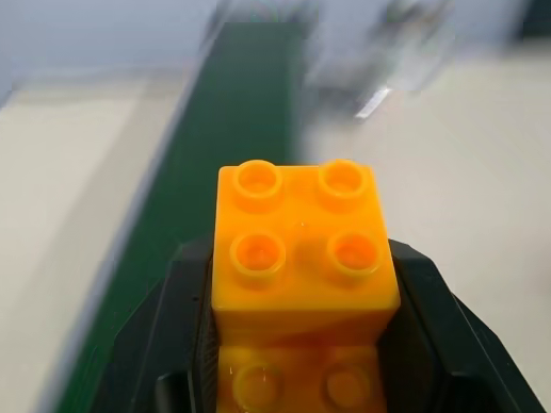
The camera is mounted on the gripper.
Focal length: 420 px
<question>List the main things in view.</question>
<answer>Orange studded block, black gripper fingers, green strip, pale surface, blurry metallic object</answer>
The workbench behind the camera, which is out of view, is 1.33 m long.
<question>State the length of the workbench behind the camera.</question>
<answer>1.33 m</answer>
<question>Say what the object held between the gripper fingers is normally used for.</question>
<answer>It is a toy building block used for stacking and connecting with other blocks.</answer>
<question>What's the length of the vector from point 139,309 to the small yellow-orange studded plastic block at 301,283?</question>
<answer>Just about 2.7cm.</answer>
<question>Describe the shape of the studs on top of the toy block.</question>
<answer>The studs are short, round cylinders with recessed centers.</answer>
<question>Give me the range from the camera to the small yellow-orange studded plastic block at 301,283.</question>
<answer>About 7.0cm from the camera.</answer>
